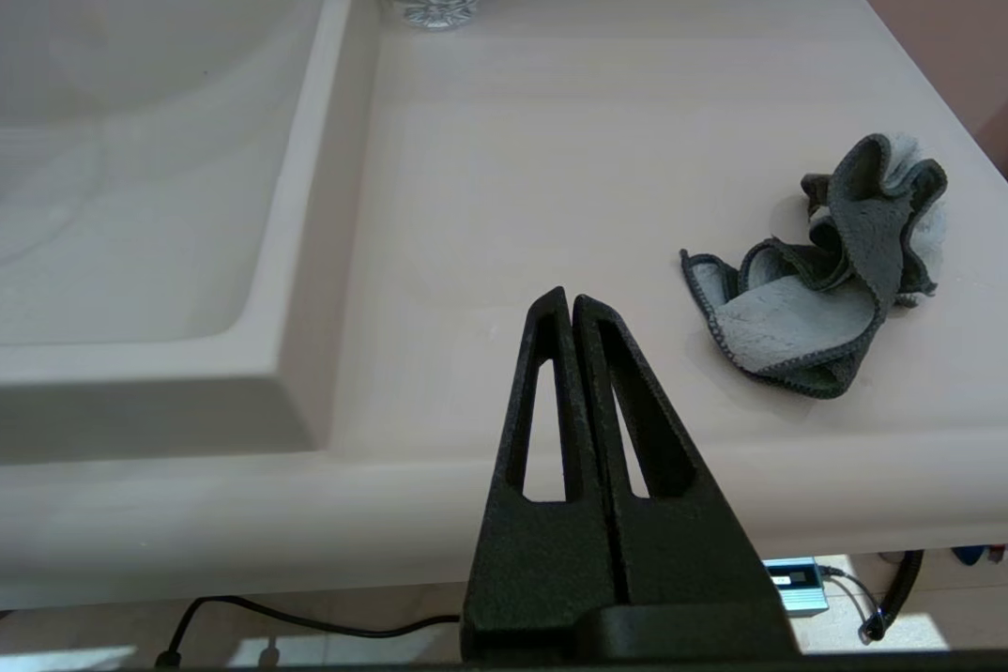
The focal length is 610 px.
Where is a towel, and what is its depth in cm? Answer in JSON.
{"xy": [820, 286], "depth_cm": 26.1}
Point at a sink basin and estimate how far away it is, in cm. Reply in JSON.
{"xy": [97, 183], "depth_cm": 39.8}
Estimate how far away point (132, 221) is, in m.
0.37
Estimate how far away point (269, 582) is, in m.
0.24
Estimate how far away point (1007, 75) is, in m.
0.66
